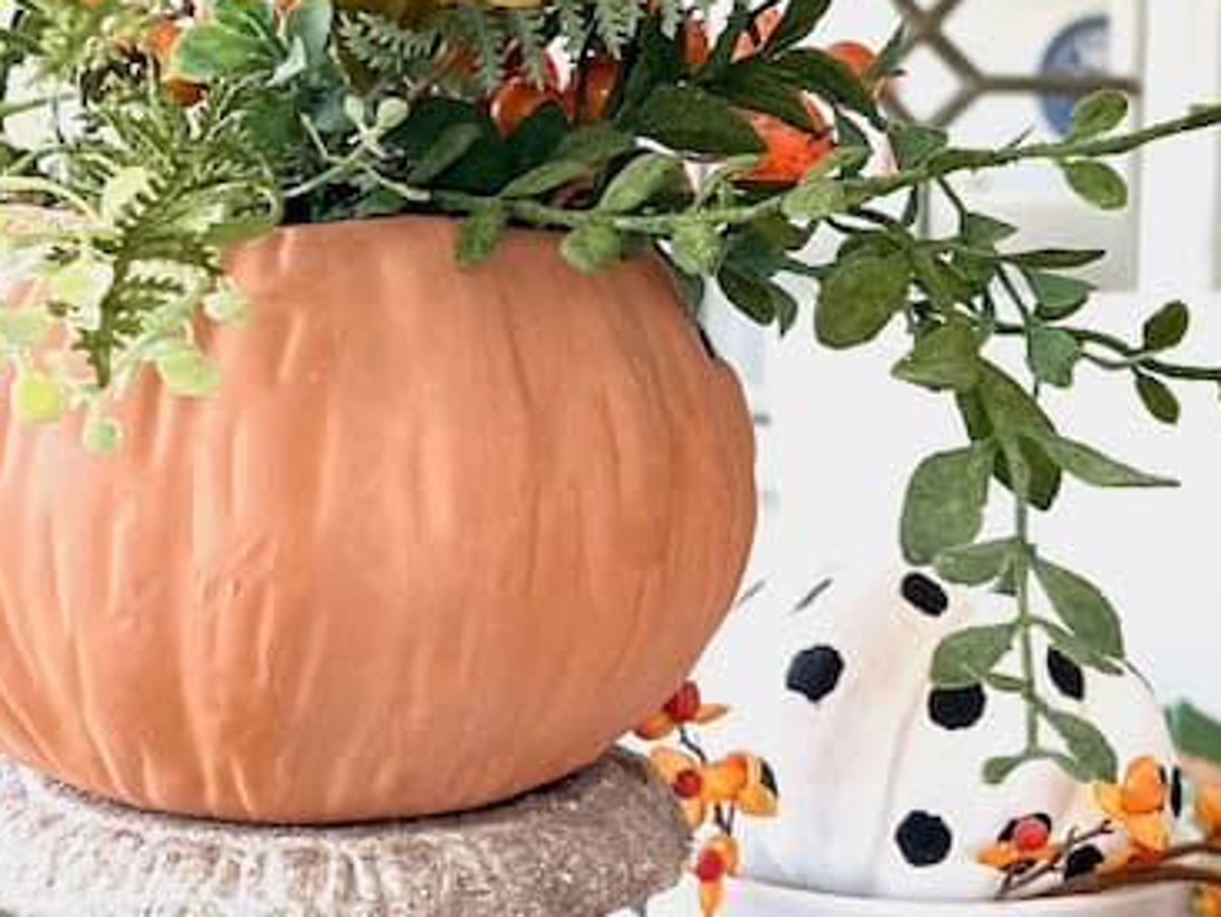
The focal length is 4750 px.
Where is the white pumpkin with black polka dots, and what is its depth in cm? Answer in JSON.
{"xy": [899, 738], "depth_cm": 150.5}
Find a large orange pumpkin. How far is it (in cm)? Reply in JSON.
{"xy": [351, 541], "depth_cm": 131.5}
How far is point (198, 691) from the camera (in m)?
1.32
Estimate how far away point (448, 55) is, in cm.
133.2
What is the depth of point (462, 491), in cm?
131.9
